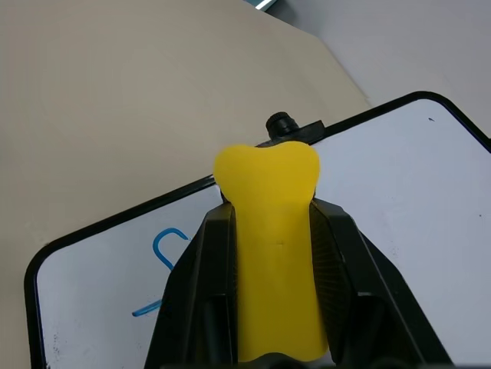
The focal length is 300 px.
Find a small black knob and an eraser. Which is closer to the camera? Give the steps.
Small black knob: pixel (281, 123), depth ≈ 13.1 cm
Eraser: pixel (271, 231), depth ≈ 9.2 cm
Depths: 9.2 < 13.1
Closer: eraser
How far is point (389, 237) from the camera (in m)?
0.113
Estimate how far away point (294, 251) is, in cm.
8.9
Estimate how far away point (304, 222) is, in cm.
9.2
